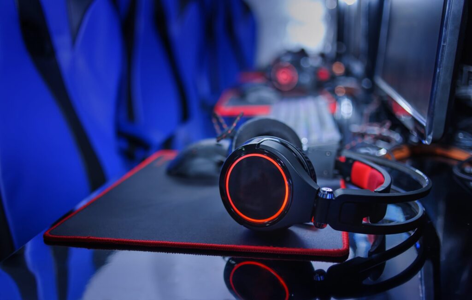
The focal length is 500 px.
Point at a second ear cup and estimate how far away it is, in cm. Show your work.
Pixel: (266, 131)
Opposite edges: (236, 132), (295, 132)
Span in pixels = 295 - 236 = 59 px
Physical span ≈ 7.2 cm
Depth = focal length · physical span / span in pixels = 500 · 7.2 / 59 = 61.0 cm
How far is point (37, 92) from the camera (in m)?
0.76
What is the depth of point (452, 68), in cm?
53.8
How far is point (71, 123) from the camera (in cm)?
84.2
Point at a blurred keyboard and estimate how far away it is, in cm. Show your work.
Pixel: (308, 119)
Opposite edges: (278, 101), (340, 139)
Span in pixels = √((340 - 278)² + (139 - 101)²) = 73 px
Physical span ≈ 15.3 cm
Depth = focal length · physical span / span in pixels = 500 · 15.3 / 73 = 104.8 cm
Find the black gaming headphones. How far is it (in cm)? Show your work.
Pixel: (296, 190)
Opposite edges: (222, 169), (421, 207)
Span in pixels = √((421 - 222)² + (207 - 169)²) = 203 px
Physical span ≈ 20.1 cm
Depth = focal length · physical span / span in pixels = 500 · 20.1 / 203 = 49.5 cm
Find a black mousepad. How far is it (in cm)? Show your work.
Pixel: (183, 221)
Opposite edges: (53, 225), (348, 244)
Span in pixels = √((348 - 53)² + (244 - 225)²) = 296 px
Physical span ≈ 32.7 cm
Depth = focal length · physical span / span in pixels = 500 · 32.7 / 296 = 55.2 cm
